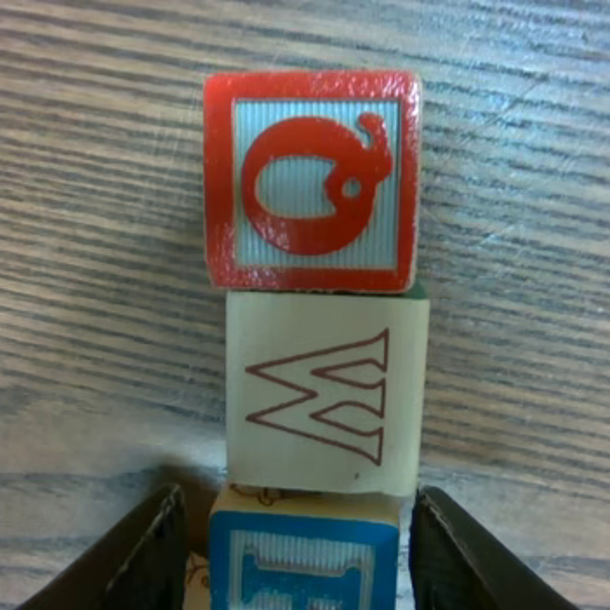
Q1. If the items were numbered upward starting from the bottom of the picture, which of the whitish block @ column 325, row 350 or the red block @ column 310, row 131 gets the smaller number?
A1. the whitish block

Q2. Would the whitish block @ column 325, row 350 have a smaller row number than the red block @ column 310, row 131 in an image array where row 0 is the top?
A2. no

